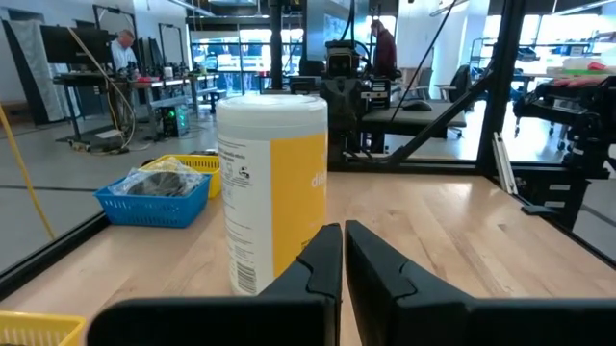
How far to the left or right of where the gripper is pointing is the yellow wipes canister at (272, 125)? Left by 42 mm.
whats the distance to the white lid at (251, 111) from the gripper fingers 174 mm.
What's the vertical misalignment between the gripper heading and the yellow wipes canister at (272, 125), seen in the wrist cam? Up by 8 mm.
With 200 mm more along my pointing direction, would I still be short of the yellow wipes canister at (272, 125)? No.
